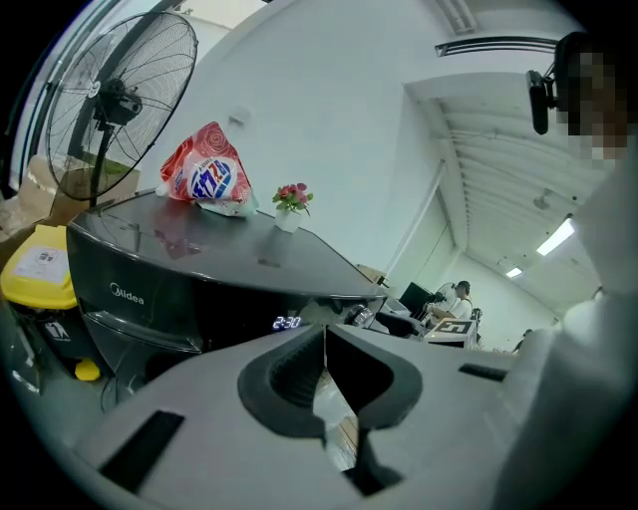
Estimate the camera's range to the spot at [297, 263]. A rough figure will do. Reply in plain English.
The spot at [297, 263] appears at a camera distance of 28 cm.
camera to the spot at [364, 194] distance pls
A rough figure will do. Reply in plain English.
Seen from the camera, the spot at [364, 194] lies at a depth of 114 cm.
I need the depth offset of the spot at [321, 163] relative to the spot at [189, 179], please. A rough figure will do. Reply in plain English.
From the viewpoint, the spot at [321, 163] is farther than the spot at [189, 179] by approximately 64 cm.
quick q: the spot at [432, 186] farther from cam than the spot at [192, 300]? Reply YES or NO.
YES
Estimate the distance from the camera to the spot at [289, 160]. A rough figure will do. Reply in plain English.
Seen from the camera, the spot at [289, 160] lies at a depth of 78 cm.
